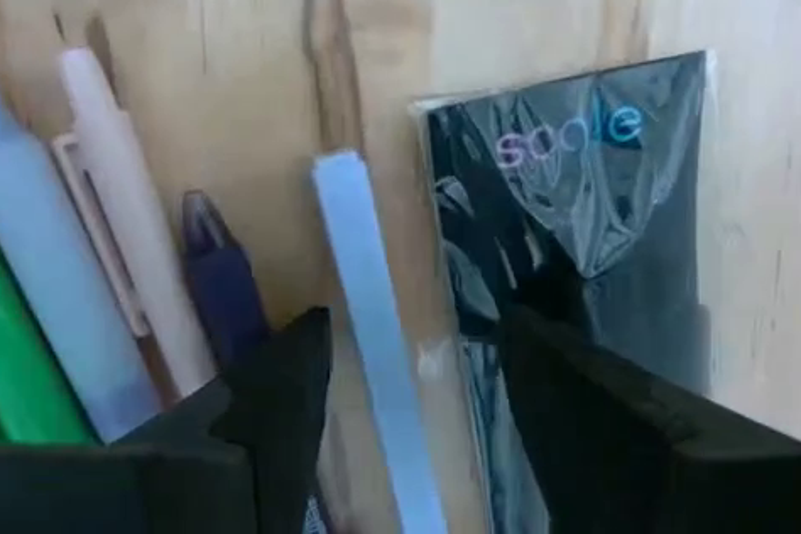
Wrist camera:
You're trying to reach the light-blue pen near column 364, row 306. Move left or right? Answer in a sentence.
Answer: In this image, the light-blue pen near column 364, row 306 sits on the gripper's left.
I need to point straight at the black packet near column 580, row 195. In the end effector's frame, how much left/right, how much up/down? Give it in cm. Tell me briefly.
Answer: Shift 3.3 centimetres to the right and 2.4 centimetres up.
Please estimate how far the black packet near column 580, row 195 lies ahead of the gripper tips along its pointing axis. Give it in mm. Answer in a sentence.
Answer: Moving straight along its axis, the tool tip reaches the level of the black packet near column 580, row 195 after 8 millimetres.
